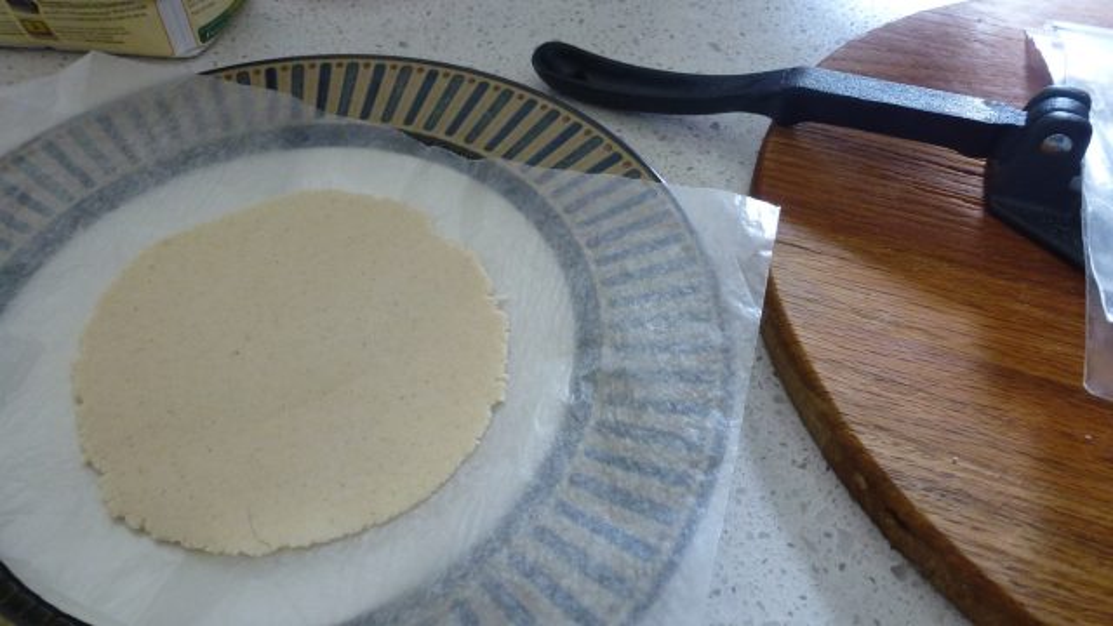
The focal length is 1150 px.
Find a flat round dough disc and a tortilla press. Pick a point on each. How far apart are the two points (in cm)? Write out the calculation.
Flat round dough disc: at (289, 372), depth ≈ 41.0 cm
Tortilla press: at (887, 110), depth ≈ 44.6 cm
Offset across the image ≈ 24.4 cm
Depth offset = 44.6 − 41.0 = 3.6 cm
Straight-line distance = √(offset across the image² + depth offset²) = √(24.4² + 3.6²) = 24.7 cm
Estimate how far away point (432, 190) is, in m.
0.46
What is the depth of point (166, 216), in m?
0.46
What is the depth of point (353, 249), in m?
0.45
